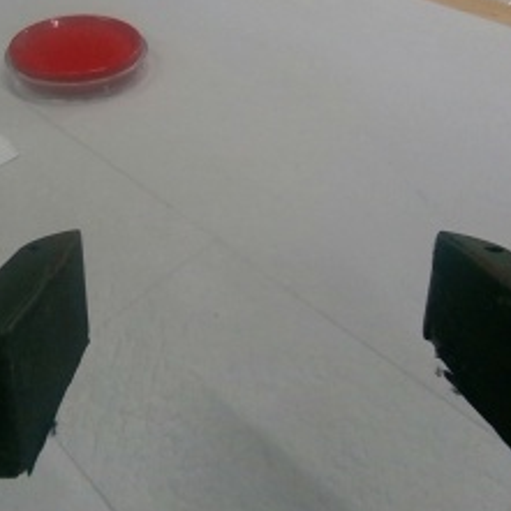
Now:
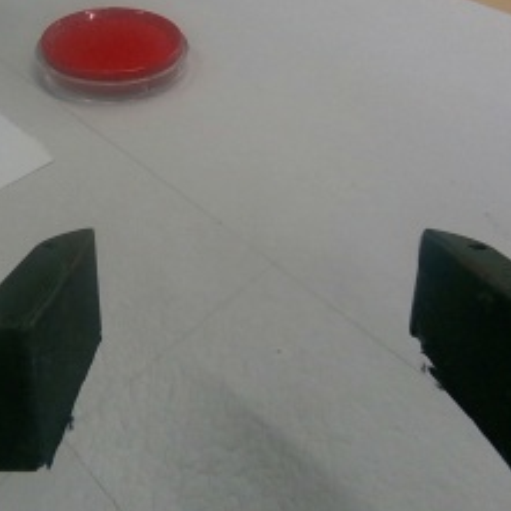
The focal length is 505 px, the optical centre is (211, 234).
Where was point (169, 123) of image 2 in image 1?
[129, 119]
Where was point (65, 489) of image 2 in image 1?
hidden
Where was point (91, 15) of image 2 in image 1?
[55, 22]
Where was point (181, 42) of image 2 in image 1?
[141, 44]
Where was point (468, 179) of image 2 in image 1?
[404, 159]
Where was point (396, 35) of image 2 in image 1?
[348, 32]
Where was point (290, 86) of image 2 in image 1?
[244, 82]
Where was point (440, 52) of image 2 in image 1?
[388, 46]
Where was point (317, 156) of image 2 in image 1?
[265, 143]
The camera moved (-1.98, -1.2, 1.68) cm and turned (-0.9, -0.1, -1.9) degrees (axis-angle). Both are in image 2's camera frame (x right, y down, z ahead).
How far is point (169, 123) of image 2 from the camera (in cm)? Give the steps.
In image 1: (129, 119)
Lens distortion: small
Corrected for the turn = (129, 119) rotated by (0.9, 0.1, 1.9) degrees = (134, 108)
Shift in x = 134 - 169 = -35 px
Pixels from centre = 134 - 211 = -77 px
Depth = (focal length · move right - pixels from centre · move ahead) / shift = (505 · (-1.98) - (-77) · 1.68) / (-35) = (-999.9 - (-129.36)) / (-35) = -870.54 / (-35) = 24.9 cm
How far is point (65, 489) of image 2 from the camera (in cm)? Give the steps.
In image 1: hidden, so can't triangulate
Estimated depth ≈ 13.1 cm
